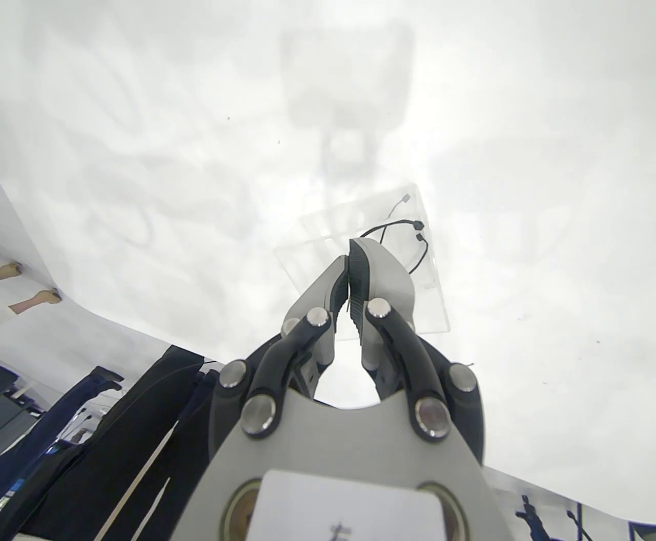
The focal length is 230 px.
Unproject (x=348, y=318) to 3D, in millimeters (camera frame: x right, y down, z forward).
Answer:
(0, 64, 225)

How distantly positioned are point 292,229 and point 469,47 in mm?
144

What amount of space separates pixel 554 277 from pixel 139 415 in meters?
0.948

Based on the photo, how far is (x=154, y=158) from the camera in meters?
0.162

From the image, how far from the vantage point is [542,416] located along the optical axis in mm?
262

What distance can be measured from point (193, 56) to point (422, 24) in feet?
0.394

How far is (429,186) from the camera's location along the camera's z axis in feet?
0.465

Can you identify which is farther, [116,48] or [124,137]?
[124,137]

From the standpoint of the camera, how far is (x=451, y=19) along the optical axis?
10.2cm

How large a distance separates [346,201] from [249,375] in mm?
117

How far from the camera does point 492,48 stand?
0.105m

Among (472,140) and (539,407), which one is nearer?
(472,140)

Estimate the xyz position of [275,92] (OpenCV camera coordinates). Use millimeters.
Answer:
(-40, -90, 128)

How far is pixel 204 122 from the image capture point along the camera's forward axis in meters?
0.143

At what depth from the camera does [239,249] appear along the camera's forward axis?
19.7 centimetres

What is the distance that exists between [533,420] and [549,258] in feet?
0.784

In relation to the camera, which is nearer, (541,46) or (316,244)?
(541,46)

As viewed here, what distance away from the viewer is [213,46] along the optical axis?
12.1 cm

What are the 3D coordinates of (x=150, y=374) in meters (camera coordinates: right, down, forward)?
(-0.620, 0.381, 0.719)

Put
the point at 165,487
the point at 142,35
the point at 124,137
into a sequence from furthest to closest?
1. the point at 165,487
2. the point at 124,137
3. the point at 142,35

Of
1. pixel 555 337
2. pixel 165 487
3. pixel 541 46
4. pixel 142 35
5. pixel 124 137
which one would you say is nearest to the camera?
pixel 541 46

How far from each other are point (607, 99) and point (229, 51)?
0.621 ft

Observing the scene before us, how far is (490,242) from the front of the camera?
156mm
